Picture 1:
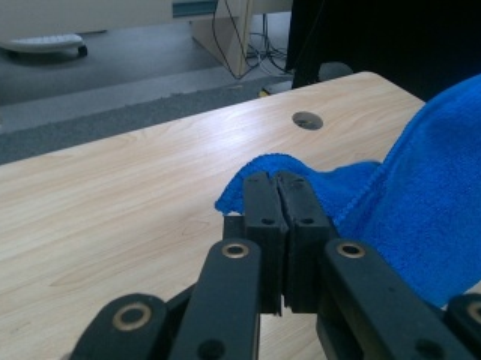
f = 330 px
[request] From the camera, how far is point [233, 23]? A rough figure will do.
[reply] 1.6 m.
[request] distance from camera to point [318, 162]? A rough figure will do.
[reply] The camera is 0.4 m from point [318, 162].
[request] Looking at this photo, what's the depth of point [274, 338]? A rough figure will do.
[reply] That's 0.3 m.
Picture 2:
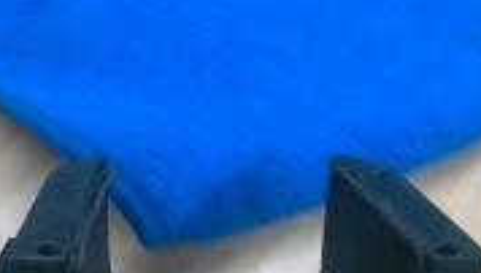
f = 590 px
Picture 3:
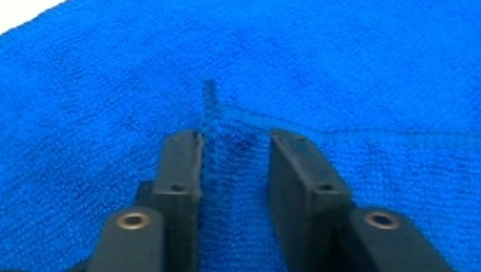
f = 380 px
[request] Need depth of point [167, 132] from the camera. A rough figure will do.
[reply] Roughly 0.1 m.
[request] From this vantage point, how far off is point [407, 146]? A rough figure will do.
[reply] About 0.1 m from the camera.
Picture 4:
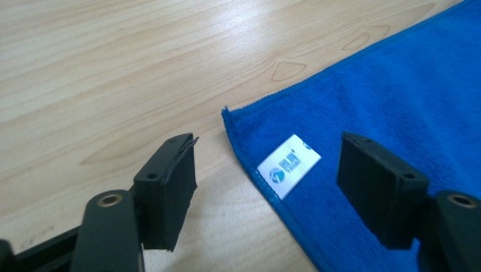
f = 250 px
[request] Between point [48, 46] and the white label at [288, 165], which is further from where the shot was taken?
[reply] Point [48, 46] is the more distant one.
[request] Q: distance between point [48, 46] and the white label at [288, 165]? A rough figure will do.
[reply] It's about 0.2 m.
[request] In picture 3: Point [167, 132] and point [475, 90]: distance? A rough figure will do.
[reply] About 0.1 m, straight-line.
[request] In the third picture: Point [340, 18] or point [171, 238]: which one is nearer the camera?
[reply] Closer: point [171, 238]
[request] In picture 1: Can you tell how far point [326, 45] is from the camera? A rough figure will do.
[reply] 1.6 m or so.
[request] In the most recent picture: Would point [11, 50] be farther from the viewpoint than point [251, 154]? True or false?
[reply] True.
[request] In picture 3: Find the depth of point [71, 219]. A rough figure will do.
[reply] Estimated at 0.1 m.
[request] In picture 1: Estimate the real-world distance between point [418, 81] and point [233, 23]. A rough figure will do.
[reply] It comes to 0.9 m.
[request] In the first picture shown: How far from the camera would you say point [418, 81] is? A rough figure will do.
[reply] It's roughly 1.3 m from the lens.
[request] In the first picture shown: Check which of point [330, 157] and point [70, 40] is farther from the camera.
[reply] I think point [70, 40].
